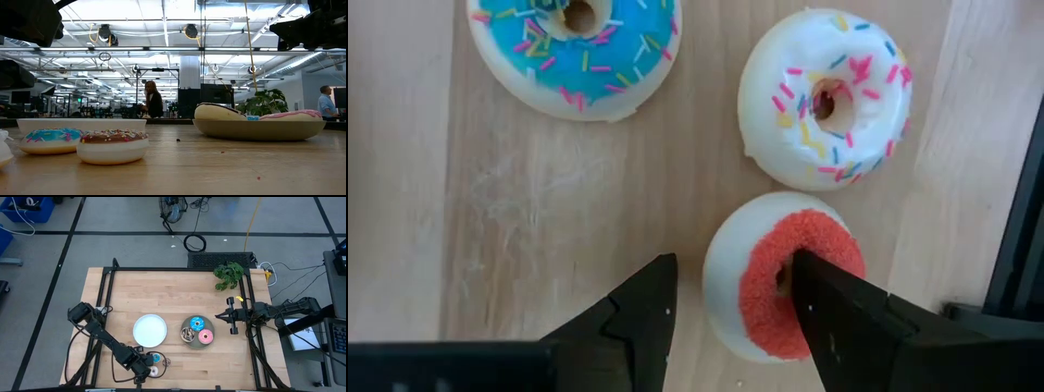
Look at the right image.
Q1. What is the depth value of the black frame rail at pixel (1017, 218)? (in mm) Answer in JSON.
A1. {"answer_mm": 135}

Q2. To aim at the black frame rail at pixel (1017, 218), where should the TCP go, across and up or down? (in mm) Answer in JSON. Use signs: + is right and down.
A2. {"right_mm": 113, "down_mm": -2}

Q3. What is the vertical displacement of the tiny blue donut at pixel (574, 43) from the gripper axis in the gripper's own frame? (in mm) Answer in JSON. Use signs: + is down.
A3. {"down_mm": -62}

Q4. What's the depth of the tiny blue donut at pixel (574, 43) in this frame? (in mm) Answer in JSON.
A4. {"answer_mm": 87}

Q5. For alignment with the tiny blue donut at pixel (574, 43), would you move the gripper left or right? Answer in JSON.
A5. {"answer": "left"}

